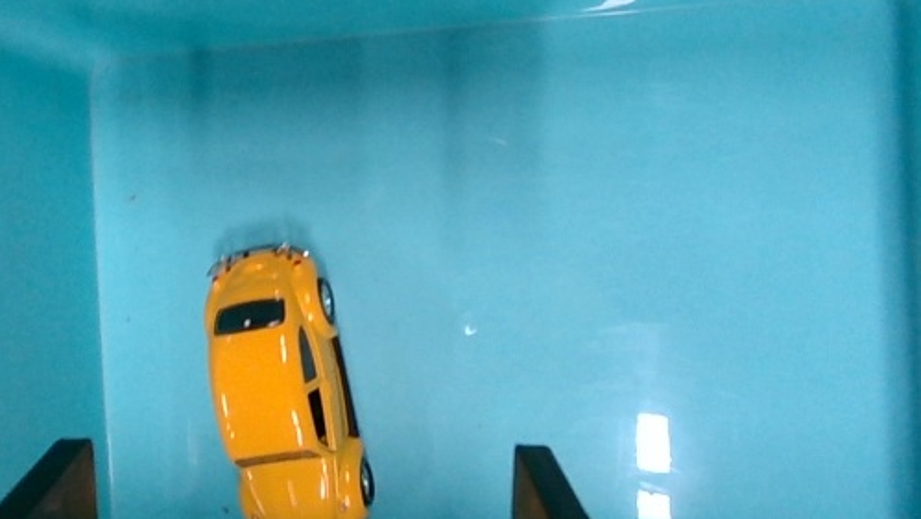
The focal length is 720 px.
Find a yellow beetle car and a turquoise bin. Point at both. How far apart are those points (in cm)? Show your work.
Yellow beetle car: pixel (275, 359), depth ≈ 23.2 cm
Turquoise bin: pixel (597, 124), depth ≈ 24.2 cm
Difference across the image ≈ 13.2 cm
Depth difference = 24.2 − 23.2 = 1.0 cm
Distance = √(difference across the image² + depth difference²) = √(13.2² + 1.0²) = 13.2 cm
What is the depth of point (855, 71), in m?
0.225
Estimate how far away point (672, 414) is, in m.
0.239
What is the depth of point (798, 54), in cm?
22.8
